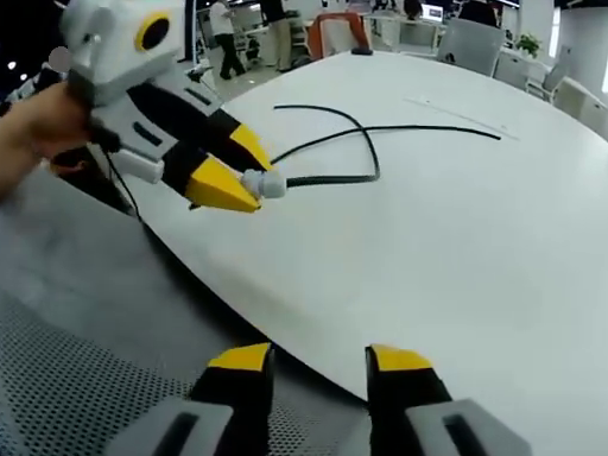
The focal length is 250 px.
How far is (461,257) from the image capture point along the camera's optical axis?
23.9 centimetres

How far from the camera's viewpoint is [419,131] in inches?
16.16

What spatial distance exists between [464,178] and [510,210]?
0.281 ft

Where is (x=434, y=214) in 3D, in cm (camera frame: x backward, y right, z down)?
(-28.2, 16.1, -1.8)

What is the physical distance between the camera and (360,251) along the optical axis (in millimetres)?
266

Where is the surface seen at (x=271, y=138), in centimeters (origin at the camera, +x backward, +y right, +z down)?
(-45.3, -6.4, -17.0)

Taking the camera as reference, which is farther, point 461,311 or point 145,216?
point 145,216

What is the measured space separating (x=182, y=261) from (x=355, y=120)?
0.394 metres

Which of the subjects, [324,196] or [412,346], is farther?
[324,196]

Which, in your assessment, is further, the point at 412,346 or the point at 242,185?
the point at 412,346

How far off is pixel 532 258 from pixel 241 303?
353 mm

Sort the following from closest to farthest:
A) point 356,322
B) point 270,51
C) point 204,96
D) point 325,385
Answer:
point 204,96 → point 325,385 → point 356,322 → point 270,51

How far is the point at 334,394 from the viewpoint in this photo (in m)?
0.177

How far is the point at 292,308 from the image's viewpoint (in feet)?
0.777

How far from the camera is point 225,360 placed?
93 mm

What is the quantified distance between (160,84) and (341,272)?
23.6 cm

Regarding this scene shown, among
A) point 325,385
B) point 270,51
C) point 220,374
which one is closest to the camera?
point 220,374

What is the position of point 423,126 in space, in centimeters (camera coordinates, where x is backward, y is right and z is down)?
(-42.3, 22.9, -20.2)

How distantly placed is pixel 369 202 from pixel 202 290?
9.10 inches

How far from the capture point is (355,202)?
1.028 feet

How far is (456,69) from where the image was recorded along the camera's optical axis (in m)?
0.728

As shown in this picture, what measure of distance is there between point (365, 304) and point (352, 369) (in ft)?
0.212

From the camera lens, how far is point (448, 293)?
0.708 feet
